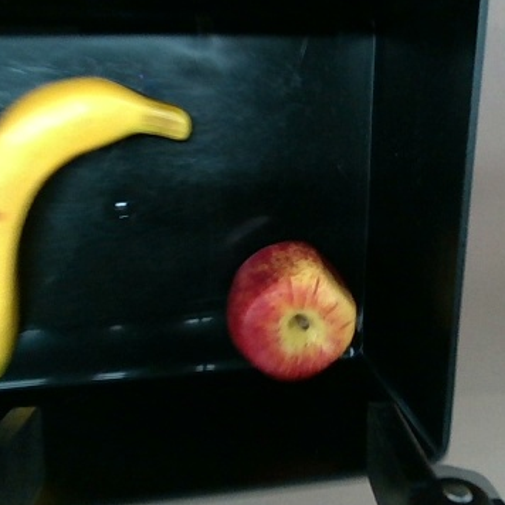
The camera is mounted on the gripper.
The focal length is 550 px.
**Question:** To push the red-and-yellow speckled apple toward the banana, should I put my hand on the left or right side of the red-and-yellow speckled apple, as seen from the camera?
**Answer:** right

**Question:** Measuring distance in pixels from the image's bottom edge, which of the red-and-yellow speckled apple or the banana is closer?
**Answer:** the red-and-yellow speckled apple

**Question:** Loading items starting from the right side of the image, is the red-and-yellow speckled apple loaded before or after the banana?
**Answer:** before

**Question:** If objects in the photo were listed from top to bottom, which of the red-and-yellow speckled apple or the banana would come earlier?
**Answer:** the banana

